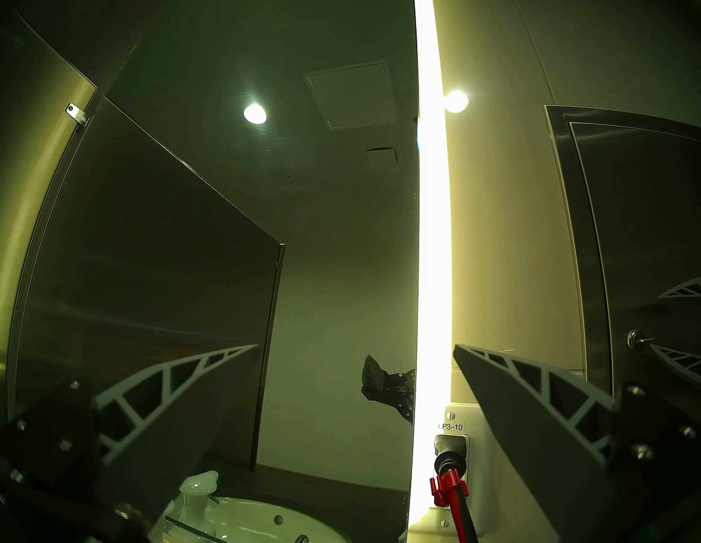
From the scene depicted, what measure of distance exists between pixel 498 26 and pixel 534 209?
34.3 centimetres

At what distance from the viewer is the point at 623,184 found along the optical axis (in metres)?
0.270

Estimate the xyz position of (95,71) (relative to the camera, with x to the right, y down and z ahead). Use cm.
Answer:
(-61.9, -48.4, 54.8)

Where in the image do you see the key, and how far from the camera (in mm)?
[644,339], 223 mm

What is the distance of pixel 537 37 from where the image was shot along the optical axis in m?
0.371

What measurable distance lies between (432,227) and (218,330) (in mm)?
742

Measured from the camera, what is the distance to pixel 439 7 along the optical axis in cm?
42.8

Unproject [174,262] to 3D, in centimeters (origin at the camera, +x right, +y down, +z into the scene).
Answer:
(-44.4, -2.2, 71.4)

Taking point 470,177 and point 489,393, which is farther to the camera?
point 470,177

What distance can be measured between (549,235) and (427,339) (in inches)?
6.43

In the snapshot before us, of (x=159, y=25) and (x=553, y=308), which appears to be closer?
(x=553, y=308)

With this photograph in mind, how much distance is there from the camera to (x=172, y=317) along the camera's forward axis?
69.0 cm

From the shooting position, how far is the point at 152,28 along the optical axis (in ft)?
1.891

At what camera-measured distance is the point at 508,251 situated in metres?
0.289

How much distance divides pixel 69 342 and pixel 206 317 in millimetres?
368

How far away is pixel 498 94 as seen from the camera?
0.353 metres

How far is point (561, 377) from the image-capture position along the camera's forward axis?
0.225ft

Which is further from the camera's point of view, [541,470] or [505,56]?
[505,56]
